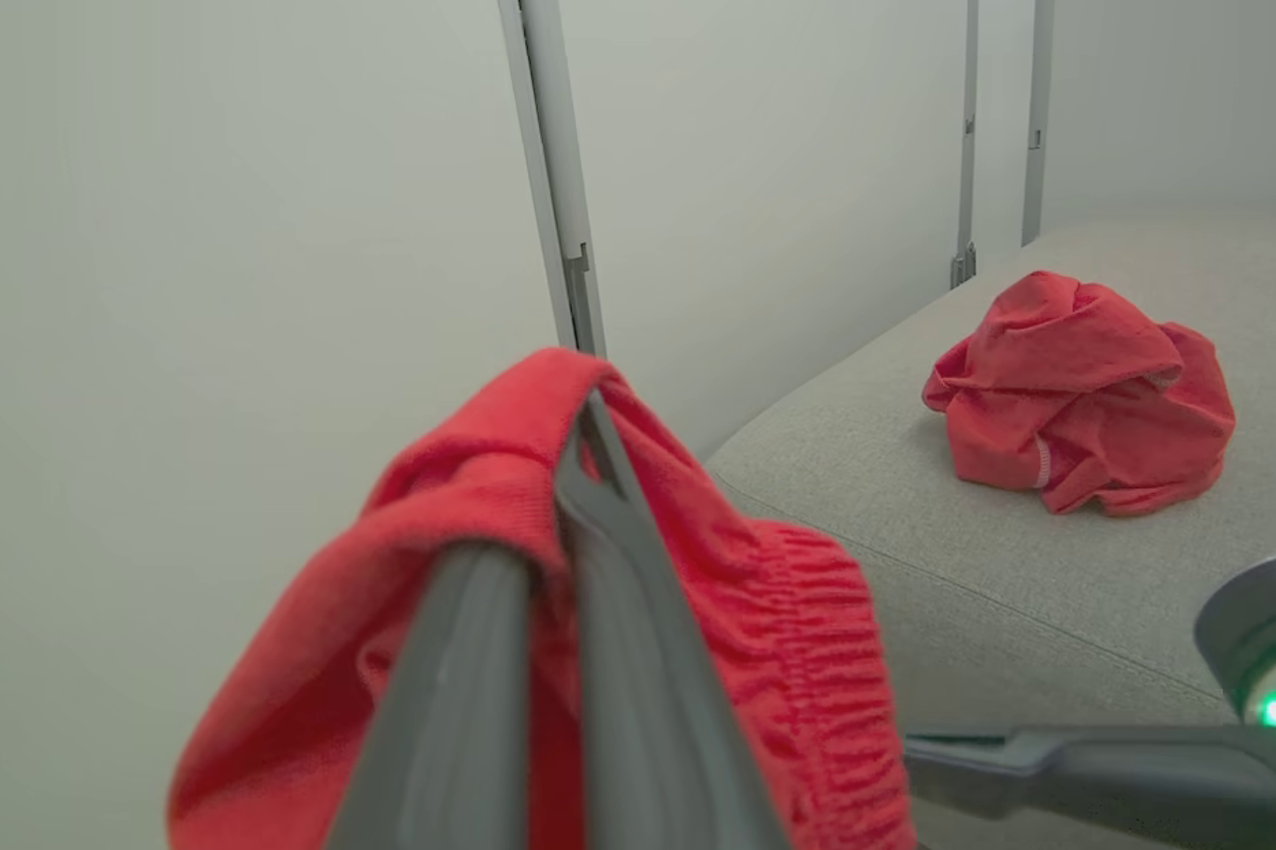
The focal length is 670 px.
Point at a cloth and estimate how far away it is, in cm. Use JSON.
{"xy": [1080, 394], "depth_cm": 43.1}
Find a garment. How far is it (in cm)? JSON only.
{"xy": [777, 592], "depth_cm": 10.2}
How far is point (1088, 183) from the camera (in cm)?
135.4
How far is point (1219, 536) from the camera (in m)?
0.387
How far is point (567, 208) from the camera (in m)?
0.770
